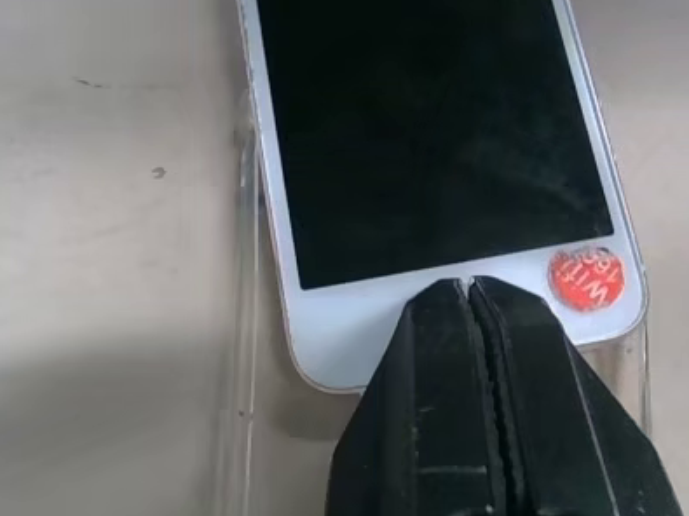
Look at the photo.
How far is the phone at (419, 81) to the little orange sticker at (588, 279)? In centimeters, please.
approximately 4.2 cm
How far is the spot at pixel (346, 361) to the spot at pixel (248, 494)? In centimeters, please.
approximately 2.3 cm
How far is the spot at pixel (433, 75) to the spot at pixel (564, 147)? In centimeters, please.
approximately 2.4 cm
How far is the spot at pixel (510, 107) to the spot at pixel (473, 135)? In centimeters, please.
approximately 0.8 cm
